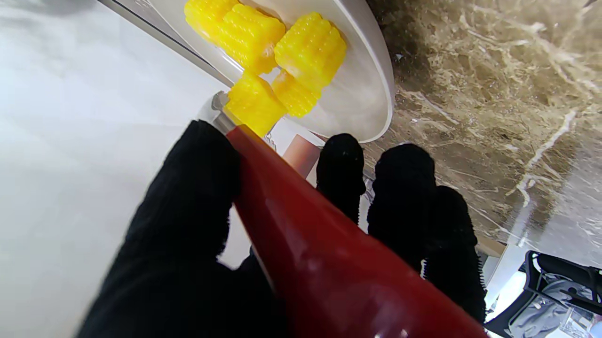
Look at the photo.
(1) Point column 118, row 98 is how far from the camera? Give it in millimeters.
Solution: It's 491 mm away.
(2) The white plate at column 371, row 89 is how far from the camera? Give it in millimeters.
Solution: It's 205 mm away.
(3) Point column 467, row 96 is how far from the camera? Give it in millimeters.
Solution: It's 177 mm away.
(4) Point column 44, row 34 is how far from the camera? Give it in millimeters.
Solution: It's 465 mm away.
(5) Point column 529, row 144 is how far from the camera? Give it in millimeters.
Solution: It's 185 mm away.
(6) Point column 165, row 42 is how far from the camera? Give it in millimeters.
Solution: It's 495 mm away.
